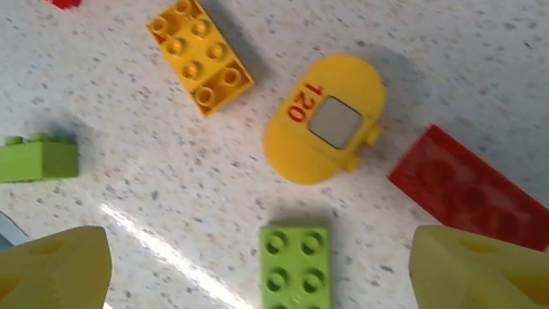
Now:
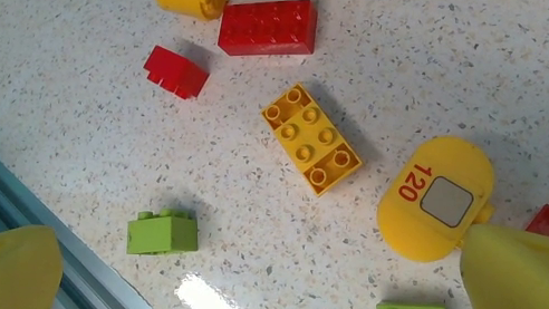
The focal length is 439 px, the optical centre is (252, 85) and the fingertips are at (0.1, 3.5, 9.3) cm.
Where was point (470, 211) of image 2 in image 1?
[358, 132]
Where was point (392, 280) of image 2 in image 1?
[279, 202]
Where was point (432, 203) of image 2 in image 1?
[320, 124]
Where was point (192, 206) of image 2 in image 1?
[73, 130]
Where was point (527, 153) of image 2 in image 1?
[421, 72]
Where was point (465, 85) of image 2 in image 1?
out of view
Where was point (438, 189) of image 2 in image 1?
[327, 109]
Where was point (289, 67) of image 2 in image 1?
out of view
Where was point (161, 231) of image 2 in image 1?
[30, 157]
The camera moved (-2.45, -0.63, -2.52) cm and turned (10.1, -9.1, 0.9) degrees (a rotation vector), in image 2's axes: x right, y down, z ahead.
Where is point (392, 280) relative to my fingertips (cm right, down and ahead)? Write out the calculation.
Match in image 1: (279, 202)
Lens distortion: small
Without the rotation = (279, 202) rotated by (-10.1, 9.1, -0.9) degrees = (357, 293)
Shift in x = 357 − 392 = -35 px
Pixels from centre = 357 − 252 = 105 px
Depth = (focal length × move right − pixels from centre × move ahead) ÷ shift = (439 × (-2.45) − 105 × (-2.52)) ÷ (-35) = (-1075.55 − (-264.6)) ÷ (-35) = -810.95 ÷ (-35) = 23.2 cm
Right of the camera ≈ 7.5 cm
Down from the camera ≈ 10.5 cm
From the fingertips = (right, down, depth) − fingertips = (7.5, 10.5, 23.2) − (0.1, 3.5, 9.3) = (7.4, 7.0, 13.9) cm
Is that point where the fingertips would close? no
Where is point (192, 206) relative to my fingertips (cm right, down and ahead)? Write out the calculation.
Match in image 1: (73, 130)
Lens distortion: small
Without the rotation = (73, 130) rotated by (-10.1, 9.1, -0.9) degrees = (147, 209)
Shift in x = 147 − 192 = -45 px
Pixels from centre = 147 − 252 = -105 px
Depth = (focal length × move right − pixels from centre × move ahead) ÷ shift = (439 × (-2.45) − (-105) × (-2.52)) ÷ (-45) = (-1075.55 − 264.6) ÷ (-45) = -1340.15 ÷ (-45) = 29.8 cm
Right of the camera = (x − centre x) × depth ÷ focal length = (192 − 252) × 29.8 ÷ 439 = -4.1 cm
Down from the camera = (y − centre y) × depth ÷ focal length = (206 − 85) × 29.8 ÷ 439 = 8.2 cm
From the fingertips = (right, down, depth) − fingertips = (-4.1, 8.2, 29.8) − (0.1, 3.5, 9.3) = (-4.2, 4.7, 20.5) cm
Is that point where the fingertips would close? no
